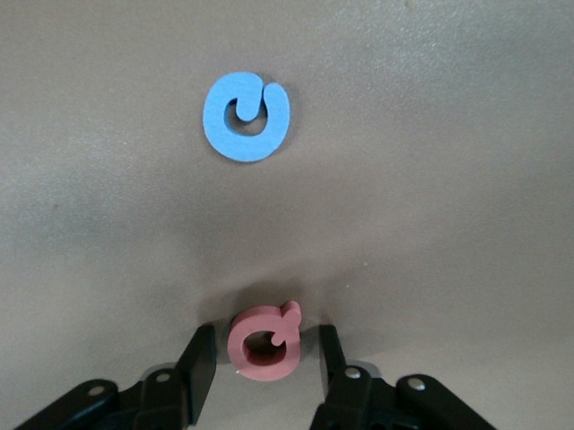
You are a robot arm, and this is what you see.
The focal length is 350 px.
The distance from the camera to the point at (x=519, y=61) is 12.5 cm.
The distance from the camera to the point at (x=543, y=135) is 13.1 cm.
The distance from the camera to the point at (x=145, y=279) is 14.7 cm.
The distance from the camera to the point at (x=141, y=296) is 14.9 cm.
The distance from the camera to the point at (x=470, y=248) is 14.2 cm.
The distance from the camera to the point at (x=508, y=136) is 13.1 cm.
